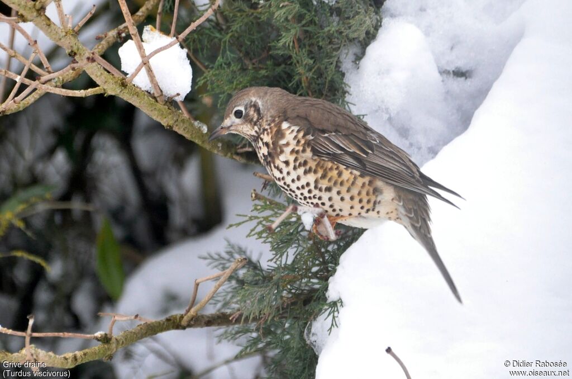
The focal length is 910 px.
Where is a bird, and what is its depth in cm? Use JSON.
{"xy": [335, 162], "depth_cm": 69.5}
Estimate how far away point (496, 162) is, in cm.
65.1
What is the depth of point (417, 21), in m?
0.71
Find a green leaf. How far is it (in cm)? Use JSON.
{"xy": [109, 261], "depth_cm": 94.3}
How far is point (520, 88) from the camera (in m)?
0.66
